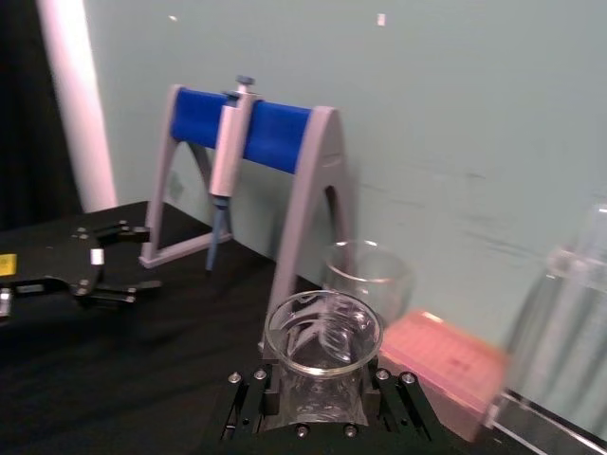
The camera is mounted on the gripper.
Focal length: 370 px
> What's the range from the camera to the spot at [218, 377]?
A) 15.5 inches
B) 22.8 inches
A) 15.5 inches
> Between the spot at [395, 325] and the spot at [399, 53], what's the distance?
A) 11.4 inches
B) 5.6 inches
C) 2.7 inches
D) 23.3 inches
A) 11.4 inches
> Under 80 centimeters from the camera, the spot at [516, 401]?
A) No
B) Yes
B) Yes
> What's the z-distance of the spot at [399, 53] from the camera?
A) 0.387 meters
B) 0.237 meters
A) 0.387 meters
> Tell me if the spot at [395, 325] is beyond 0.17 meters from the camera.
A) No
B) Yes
B) Yes
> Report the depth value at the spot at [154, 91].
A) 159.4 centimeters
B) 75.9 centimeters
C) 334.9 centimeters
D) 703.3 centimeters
B) 75.9 centimeters
